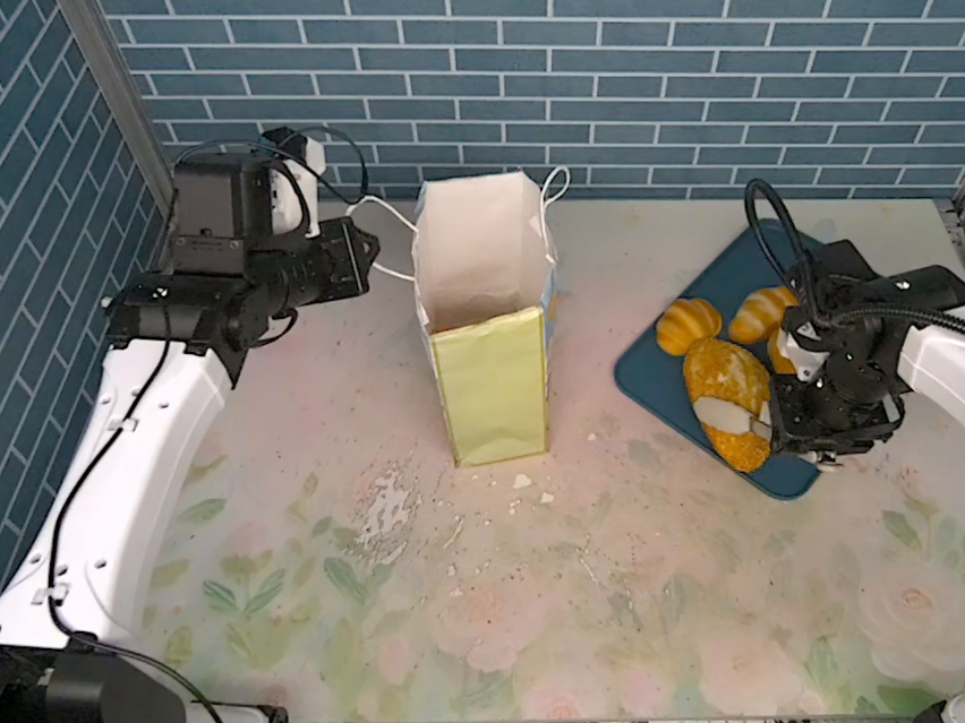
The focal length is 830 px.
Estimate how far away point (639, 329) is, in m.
1.099
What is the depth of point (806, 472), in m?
0.961
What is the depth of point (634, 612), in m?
0.864
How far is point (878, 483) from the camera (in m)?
0.962
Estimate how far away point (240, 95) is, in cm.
114.3
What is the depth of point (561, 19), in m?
1.049
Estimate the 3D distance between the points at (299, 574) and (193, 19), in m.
0.690
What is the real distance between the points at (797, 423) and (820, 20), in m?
0.563
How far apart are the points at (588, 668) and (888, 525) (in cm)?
37.2
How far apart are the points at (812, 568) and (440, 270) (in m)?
0.537
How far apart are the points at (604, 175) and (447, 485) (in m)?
0.537
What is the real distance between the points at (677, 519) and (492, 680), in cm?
26.2
